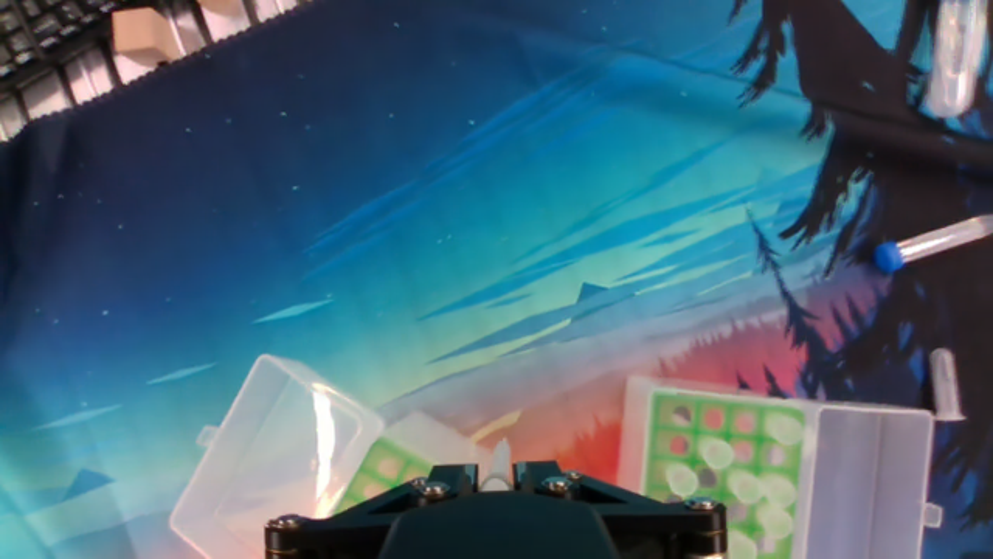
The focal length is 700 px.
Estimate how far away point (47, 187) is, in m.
0.558
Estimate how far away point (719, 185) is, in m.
0.537
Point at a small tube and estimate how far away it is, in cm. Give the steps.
Position in the image: (942, 357)
Edge pixels: (940, 348), (950, 422)
Size in the image = sqrt((950 - 940)^2 + (422 - 348)^2) = 75 px
Actual size ≈ 5.5 cm
Depth = focal length * actual size / size in the image = 700 * 5.5 / 75 = 51.3 cm
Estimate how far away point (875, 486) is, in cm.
47.1
